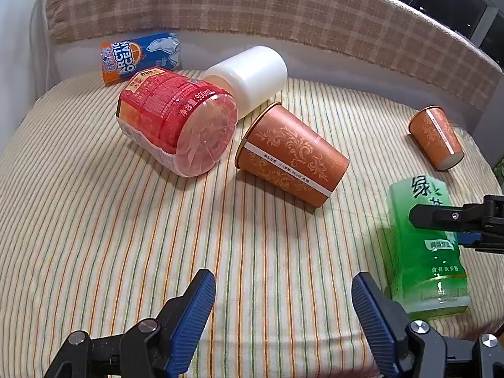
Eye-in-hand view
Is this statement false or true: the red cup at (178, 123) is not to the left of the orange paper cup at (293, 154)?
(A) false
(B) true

A

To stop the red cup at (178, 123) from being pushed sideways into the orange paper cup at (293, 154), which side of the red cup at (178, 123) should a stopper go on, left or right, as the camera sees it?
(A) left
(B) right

B

